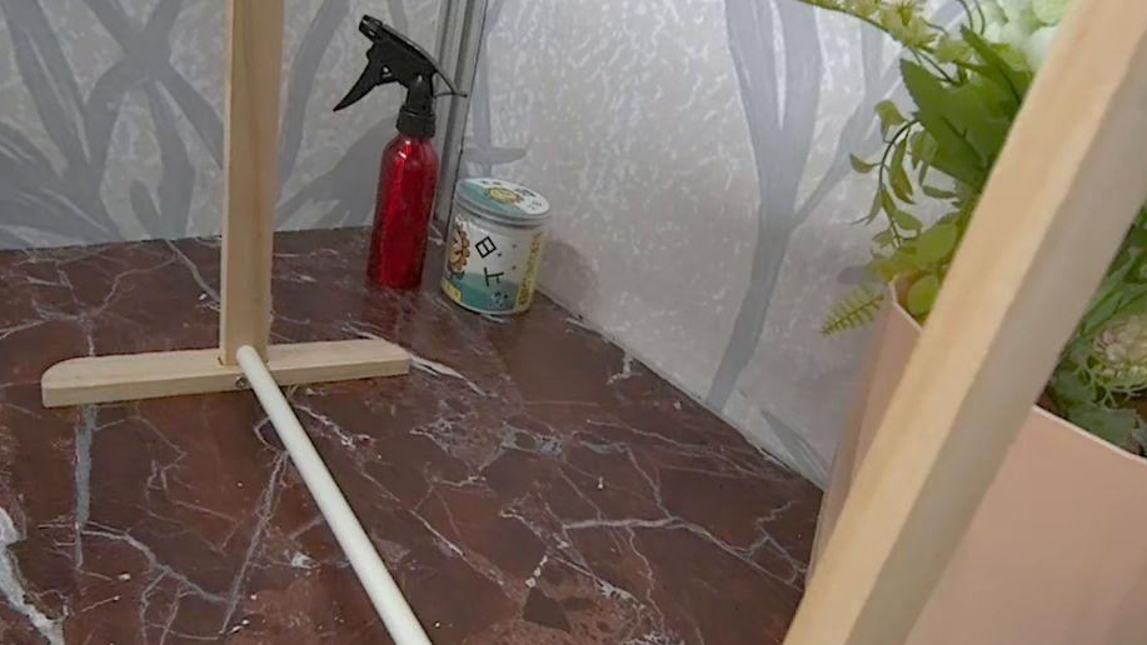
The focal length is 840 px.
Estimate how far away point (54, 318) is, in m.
0.553
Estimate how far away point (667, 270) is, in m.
0.737
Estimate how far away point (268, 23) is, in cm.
46.3
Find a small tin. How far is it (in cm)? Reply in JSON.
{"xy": [504, 214], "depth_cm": 68.1}
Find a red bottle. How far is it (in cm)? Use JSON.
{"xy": [395, 63], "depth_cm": 64.9}
